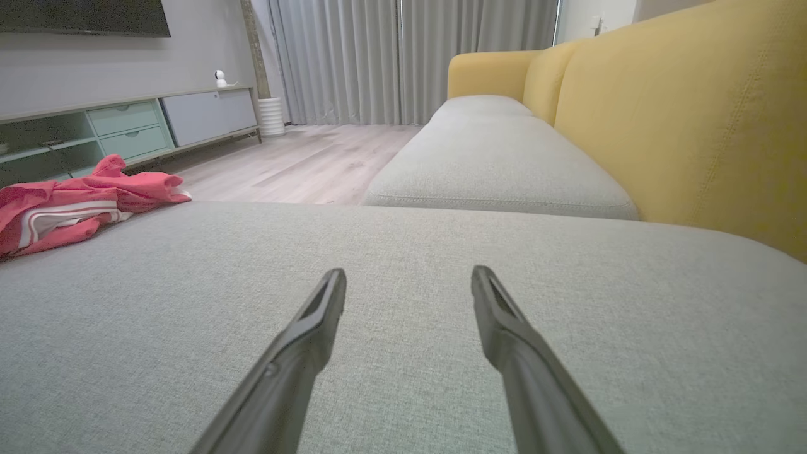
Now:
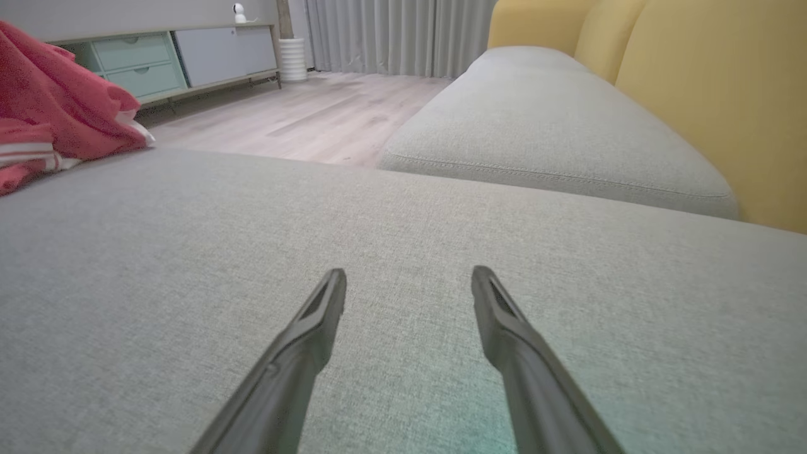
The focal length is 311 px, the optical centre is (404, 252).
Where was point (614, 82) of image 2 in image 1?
[553, 123]
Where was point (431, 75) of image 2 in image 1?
[400, 123]
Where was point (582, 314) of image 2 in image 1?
[495, 271]
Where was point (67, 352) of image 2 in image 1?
[201, 315]
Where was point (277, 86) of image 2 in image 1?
[258, 140]
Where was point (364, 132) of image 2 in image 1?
[344, 177]
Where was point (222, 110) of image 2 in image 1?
[207, 165]
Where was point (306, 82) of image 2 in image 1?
[285, 135]
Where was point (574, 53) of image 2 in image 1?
[522, 99]
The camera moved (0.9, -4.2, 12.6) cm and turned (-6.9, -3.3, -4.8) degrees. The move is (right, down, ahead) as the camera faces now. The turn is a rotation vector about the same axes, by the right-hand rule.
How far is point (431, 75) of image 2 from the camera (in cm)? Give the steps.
Same point in image 1: (400, 123)
Lens distortion: small
With the camera's turn undone = (400, 123) rotated by (6.9, 3.3, 4.8) degrees = (431, 77)
Shift in y = 77 - 75 = 2 px, too small to triangulate
Estimated depth ~ 333.3 cm
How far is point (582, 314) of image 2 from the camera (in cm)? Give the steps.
Same point in image 1: (495, 271)
Lens distortion: small
With the camera's turn undone = (495, 271) rotated by (6.9, 3.3, 4.8) degrees = (514, 242)
Shift in y = 242 - 314 = -72 px
Pixels from centre = 242 - 252 = -10 px
Depth = (focal length * move down - pixels from centre * move ahead) / shift = (311 * (-4.2) - (-10) * 12.6) / (-72) = (-1306.2 - (-126)) / (-72) = -1180.2 / (-72) = 16.4 cm
